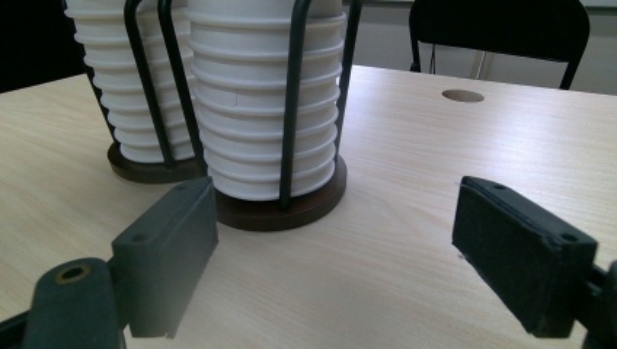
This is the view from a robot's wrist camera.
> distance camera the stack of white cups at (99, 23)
18.5 centimeters.
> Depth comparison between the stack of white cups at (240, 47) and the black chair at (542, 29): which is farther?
The black chair.
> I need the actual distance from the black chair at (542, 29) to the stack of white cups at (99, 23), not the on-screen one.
89.9 centimeters.
